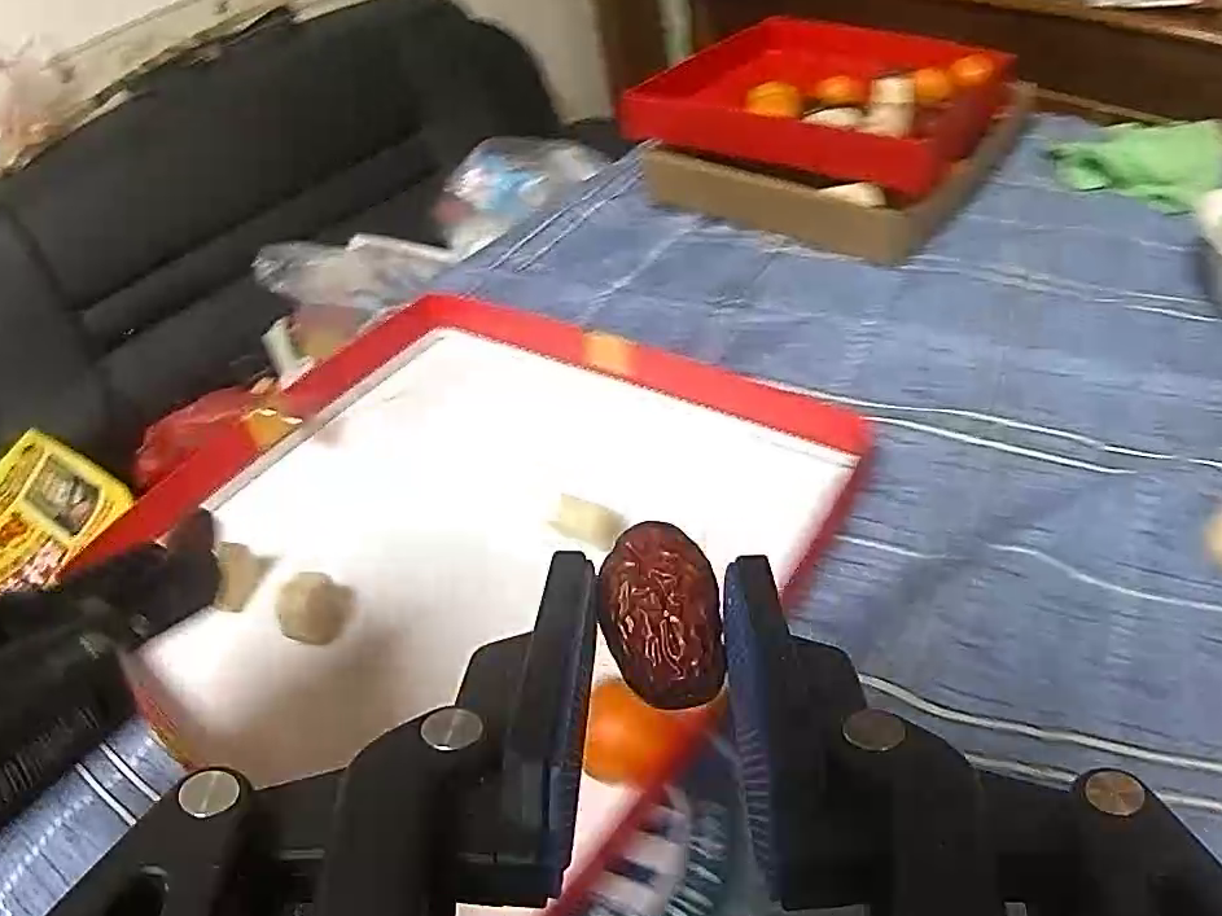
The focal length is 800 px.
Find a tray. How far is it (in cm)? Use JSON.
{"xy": [697, 110], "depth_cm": 52.7}
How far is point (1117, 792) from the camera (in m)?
0.062
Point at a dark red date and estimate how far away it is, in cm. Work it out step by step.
Location: (661, 601)
Endpoints: (653, 522), (666, 708)
Size in pixels = √((666 - 653)² + (708 - 522)²) = 186 px
Real size ≈ 2.9 cm
Depth = focal length × real size / size in pixels = 800 × 2.9 / 186 = 12.5 cm
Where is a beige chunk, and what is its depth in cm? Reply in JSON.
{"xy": [315, 608], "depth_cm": 27.2}
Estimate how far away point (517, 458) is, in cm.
35.9
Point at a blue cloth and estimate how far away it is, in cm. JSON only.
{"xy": [1151, 415], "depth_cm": 32.7}
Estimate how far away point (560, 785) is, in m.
0.073
